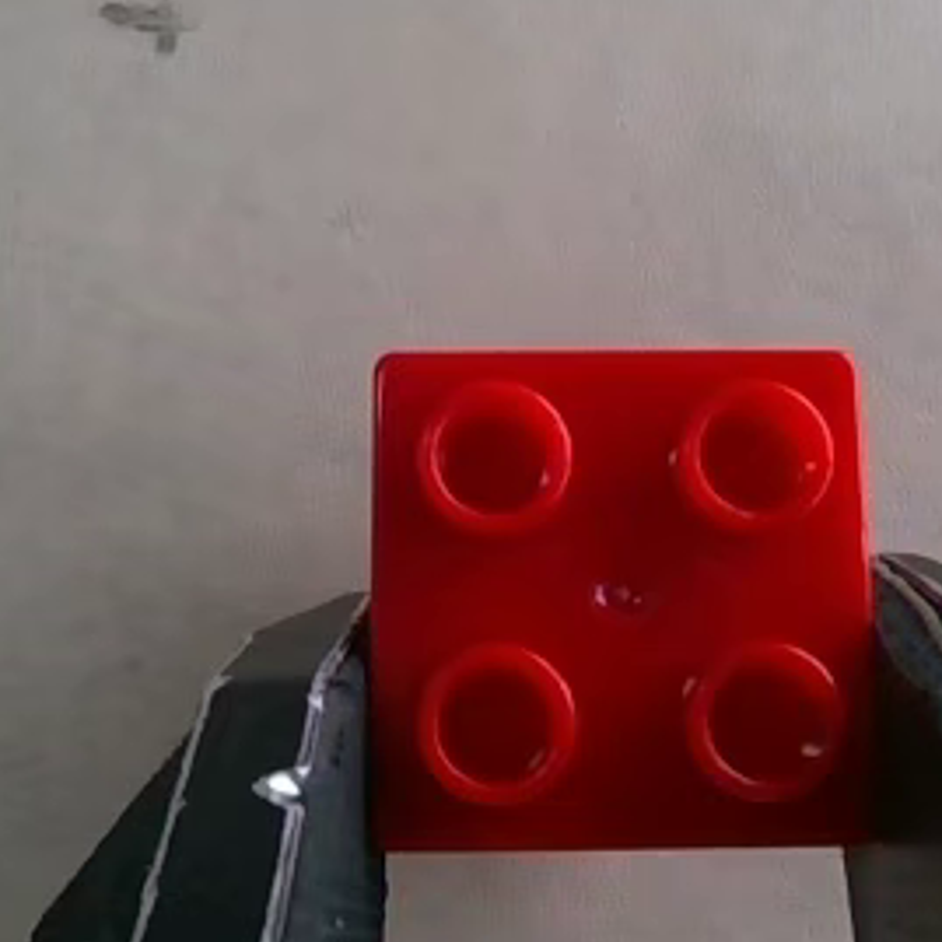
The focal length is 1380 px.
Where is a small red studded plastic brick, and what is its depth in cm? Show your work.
Location: (614, 534)
Edges: (372, 600), (870, 600)
Size in pixels = 870 - 372 = 498 px
Real size ≈ 3.1 cm
Distance = focal length * real size / size in pixels = 1380 * 3.1 / 498 = 8.6 cm
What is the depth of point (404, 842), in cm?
8.5
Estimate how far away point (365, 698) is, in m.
0.09
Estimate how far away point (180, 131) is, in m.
0.14
